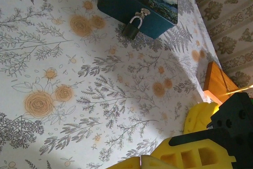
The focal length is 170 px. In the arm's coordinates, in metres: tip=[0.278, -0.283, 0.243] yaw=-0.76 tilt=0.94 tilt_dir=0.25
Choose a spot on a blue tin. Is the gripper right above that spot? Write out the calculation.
Blue tin: at (114, 4)
Where the gripper would land: (55, 159)
Offset right in the image ~ 0.068 m
Offset up in the image ~ 0.302 m
Image right, in the arm's axes = (cos(yaw), sin(yaw)) = (cos(-0.76), sin(-0.76)) = (0.725, -0.689)
Image up, in the arm's axes = (-sin(yaw), cos(yaw)) = (0.689, 0.725)
Move = offset right * image right + offset up * image up = 0.068 * (0.725, -0.689) + 0.302 * (0.689, 0.725) = (0.257, 0.172) m
New position = tip + move = (0.278, -0.283) + (0.257, 0.172) = (0.535, -0.111) m
Length of the move = sqrt(0.257**2 + 0.172**2) = 0.309 m
Lined up (within 0.02 m)? 0.309 >= 0.02, so no
